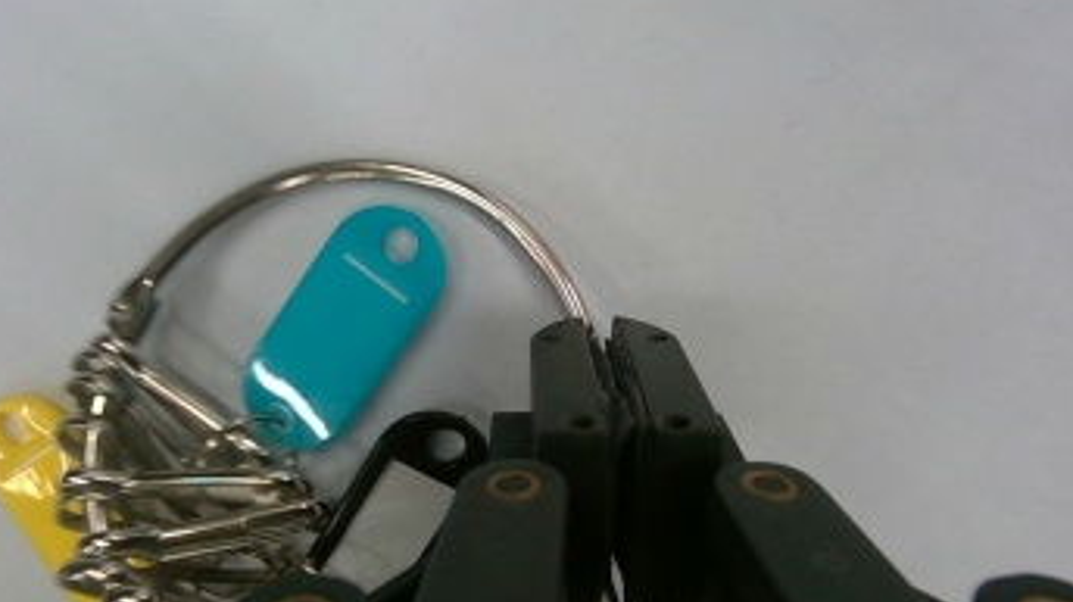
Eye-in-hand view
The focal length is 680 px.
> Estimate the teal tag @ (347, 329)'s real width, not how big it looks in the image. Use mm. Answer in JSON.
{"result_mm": 20}
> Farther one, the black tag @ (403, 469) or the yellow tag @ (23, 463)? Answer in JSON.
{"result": "yellow tag"}
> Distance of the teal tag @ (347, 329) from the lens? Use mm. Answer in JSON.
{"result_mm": 114}
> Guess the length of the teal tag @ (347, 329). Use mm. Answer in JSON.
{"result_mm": 46}
